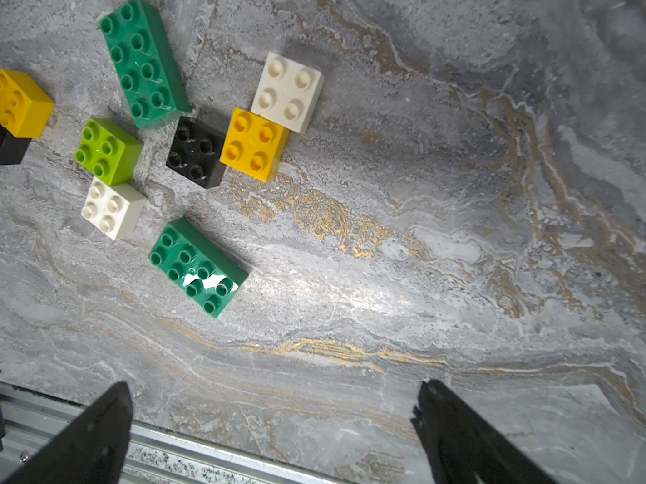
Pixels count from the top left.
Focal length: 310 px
> how far ahead of the gripper tips is the long dark green brick at column 143, row 61 along its axis
5.8 in more.
> left or right of the jaws: the long dark green brick at column 143, row 61
Easy: left.
> The shorter green brick at column 196, row 266: nearer than 10 in to the end effector's fingertips?
Yes
